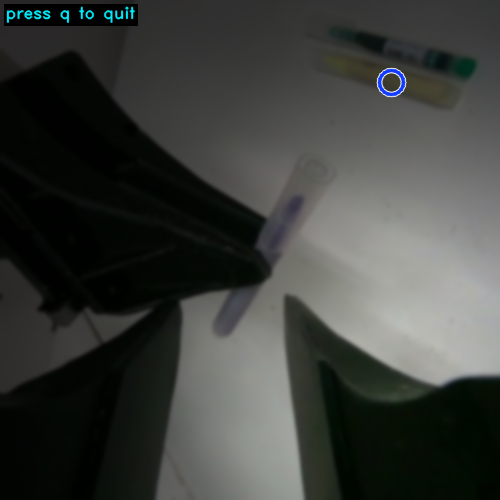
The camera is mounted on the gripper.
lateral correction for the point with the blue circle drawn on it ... Right
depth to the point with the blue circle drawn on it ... 25.7cm
